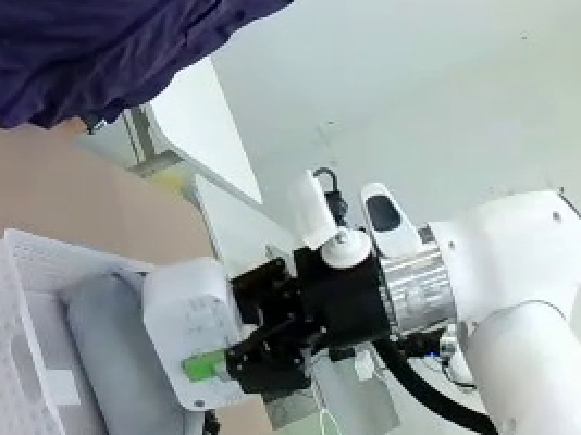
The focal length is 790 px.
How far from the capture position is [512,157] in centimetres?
346.9

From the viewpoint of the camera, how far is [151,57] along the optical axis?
2.600 ft

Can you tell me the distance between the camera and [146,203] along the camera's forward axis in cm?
109.1

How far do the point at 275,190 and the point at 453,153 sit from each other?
882mm

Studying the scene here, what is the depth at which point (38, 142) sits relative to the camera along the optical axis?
849 millimetres

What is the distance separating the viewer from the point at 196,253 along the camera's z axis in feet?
3.98

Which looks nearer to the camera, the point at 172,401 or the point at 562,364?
the point at 562,364

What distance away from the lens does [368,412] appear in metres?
2.27

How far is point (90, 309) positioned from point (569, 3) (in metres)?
3.10

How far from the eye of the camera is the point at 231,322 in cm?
61.9

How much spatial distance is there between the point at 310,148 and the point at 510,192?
3.191 feet

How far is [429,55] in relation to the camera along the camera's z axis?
3477mm

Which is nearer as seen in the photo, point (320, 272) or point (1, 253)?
point (1, 253)

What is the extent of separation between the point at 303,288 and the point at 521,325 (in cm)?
17.8

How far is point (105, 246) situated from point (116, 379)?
266 millimetres

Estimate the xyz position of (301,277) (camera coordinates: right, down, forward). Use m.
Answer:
(0.009, 0.047, 0.629)

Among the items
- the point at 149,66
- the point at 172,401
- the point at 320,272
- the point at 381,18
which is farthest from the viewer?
the point at 381,18

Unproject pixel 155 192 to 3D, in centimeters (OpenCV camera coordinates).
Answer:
(-19.8, -3.7, 115.1)

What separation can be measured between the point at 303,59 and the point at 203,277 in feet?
9.08

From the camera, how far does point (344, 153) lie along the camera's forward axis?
3713mm

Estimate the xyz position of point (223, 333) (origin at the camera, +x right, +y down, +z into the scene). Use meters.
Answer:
(-0.053, 0.093, 0.624)

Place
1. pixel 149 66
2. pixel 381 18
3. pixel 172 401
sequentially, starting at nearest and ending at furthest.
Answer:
1. pixel 172 401
2. pixel 149 66
3. pixel 381 18
